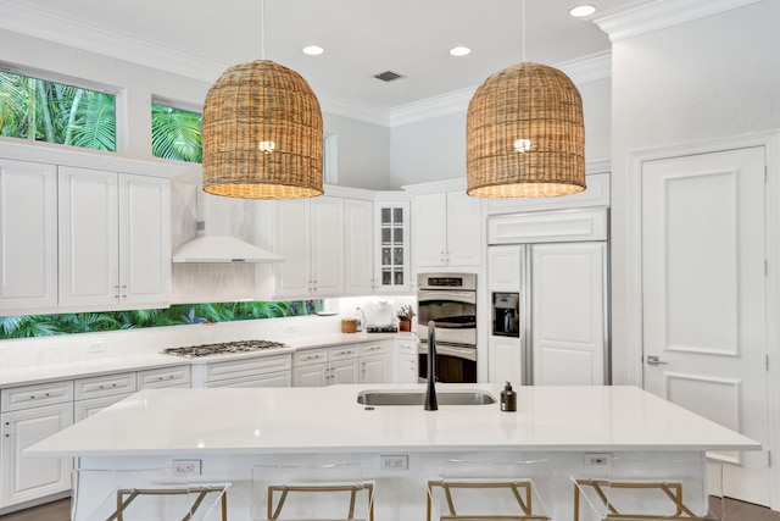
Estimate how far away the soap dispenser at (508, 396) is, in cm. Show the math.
Opposite edges: (508, 381), (508, 412)
Physical size ~ 13.9 cm
Apparent size = 412 - 381 = 31 px
Focal length ~ 590 px
Depth = focal length * physical size / apparent size = 590 * 13.9 / 31 = 264.5 cm
